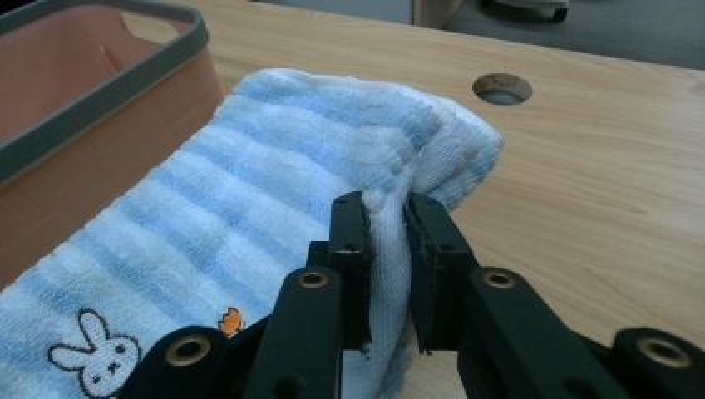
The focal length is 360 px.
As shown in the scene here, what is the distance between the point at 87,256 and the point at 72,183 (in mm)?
139

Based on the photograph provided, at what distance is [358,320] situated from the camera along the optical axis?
0.076 m

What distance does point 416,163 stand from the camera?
104 mm

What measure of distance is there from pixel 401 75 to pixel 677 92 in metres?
0.221

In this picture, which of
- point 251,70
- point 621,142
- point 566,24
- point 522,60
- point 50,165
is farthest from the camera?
point 566,24

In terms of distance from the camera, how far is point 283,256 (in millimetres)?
101

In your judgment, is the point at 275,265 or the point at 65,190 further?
the point at 65,190

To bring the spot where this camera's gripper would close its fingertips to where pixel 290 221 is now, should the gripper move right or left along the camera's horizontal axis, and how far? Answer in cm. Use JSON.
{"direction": "left", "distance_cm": 2.7}

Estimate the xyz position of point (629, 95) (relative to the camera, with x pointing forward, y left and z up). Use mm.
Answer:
(289, -223, 83)

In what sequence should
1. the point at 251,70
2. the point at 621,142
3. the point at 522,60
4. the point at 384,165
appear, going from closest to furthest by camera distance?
the point at 384,165
the point at 621,142
the point at 522,60
the point at 251,70

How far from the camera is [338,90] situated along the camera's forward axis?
0.443 ft

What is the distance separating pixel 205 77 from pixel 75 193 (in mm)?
116

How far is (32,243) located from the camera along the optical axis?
206mm

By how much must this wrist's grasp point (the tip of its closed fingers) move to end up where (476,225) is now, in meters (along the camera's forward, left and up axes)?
(0.110, -0.068, -0.010)

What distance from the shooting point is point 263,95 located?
0.517ft

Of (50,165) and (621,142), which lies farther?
(621,142)

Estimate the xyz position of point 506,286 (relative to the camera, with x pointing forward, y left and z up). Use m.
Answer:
(0.066, -0.028, -0.016)

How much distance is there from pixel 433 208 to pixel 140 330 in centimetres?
8.4

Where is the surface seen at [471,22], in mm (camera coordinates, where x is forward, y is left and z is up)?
(1582, -526, 778)

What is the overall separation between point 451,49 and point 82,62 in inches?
14.28

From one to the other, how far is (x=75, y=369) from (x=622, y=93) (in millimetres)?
374

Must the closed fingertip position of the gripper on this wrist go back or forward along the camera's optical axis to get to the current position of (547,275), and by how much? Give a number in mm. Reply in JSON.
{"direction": "forward", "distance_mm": 84}

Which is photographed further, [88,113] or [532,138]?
[532,138]

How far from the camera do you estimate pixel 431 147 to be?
4.11 inches

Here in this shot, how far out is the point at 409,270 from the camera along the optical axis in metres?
0.090

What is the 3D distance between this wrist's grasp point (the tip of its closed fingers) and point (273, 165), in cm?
4.4

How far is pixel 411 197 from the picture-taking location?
10.1 centimetres
